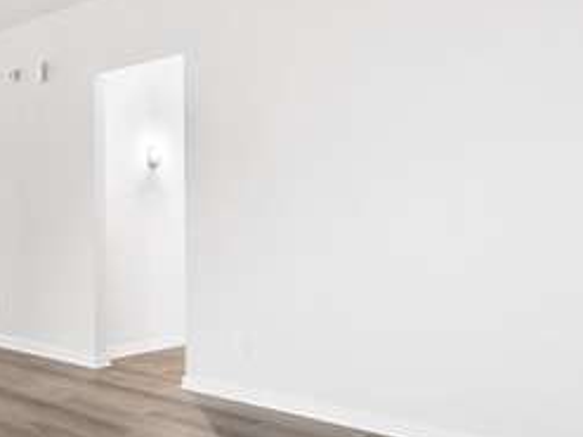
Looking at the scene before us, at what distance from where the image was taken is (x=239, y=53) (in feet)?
14.0

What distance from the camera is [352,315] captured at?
386 cm

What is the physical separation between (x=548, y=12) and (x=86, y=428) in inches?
119

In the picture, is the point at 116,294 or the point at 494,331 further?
the point at 116,294

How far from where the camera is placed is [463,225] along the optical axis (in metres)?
3.57

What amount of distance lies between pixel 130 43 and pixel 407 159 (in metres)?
2.23

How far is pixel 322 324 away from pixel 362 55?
1484 mm

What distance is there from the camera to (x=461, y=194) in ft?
11.7

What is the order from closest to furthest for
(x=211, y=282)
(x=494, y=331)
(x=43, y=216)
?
(x=494, y=331) → (x=211, y=282) → (x=43, y=216)

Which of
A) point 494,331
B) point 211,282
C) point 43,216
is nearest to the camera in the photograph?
point 494,331

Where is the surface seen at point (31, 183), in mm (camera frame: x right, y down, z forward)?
(-2175, -301, 5358)

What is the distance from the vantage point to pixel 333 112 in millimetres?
3918

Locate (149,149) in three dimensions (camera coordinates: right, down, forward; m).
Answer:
(-1.24, -0.59, 5.75)

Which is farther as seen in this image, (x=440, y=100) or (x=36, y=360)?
(x=36, y=360)

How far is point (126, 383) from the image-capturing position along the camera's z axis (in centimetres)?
454

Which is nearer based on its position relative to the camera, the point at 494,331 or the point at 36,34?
the point at 494,331

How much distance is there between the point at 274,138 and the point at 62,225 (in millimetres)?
2059

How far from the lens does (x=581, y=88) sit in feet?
10.9

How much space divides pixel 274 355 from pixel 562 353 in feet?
4.89

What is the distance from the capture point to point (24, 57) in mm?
5416

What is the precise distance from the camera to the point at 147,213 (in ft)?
18.8

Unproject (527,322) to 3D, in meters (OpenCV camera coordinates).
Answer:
(1.01, 0.48, 3.43)

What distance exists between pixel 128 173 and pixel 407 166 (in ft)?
8.67
